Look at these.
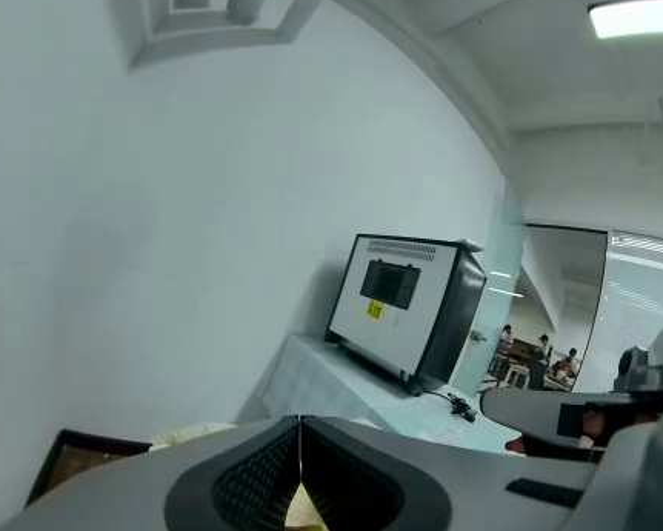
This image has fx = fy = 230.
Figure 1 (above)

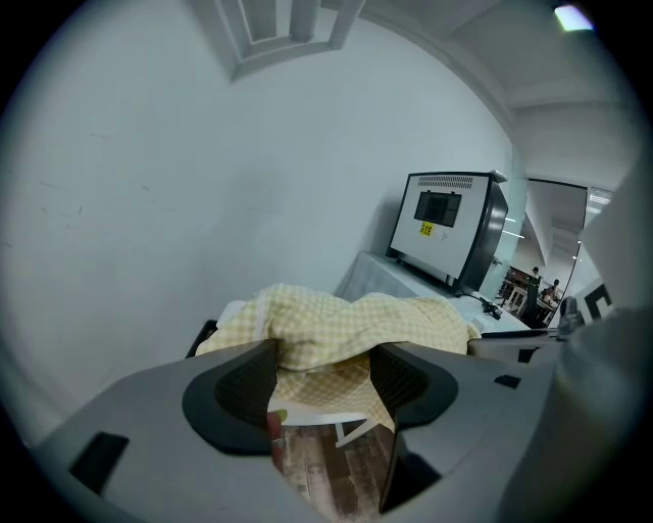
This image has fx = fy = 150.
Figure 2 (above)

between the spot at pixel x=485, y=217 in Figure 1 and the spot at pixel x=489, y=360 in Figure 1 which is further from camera The spot at pixel x=489, y=360 in Figure 1
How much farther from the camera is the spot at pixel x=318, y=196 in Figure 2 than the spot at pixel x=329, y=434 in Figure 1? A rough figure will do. 69 cm
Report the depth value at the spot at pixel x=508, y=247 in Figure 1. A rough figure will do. 205 cm
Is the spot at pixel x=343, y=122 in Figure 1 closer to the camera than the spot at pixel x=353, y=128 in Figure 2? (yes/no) No
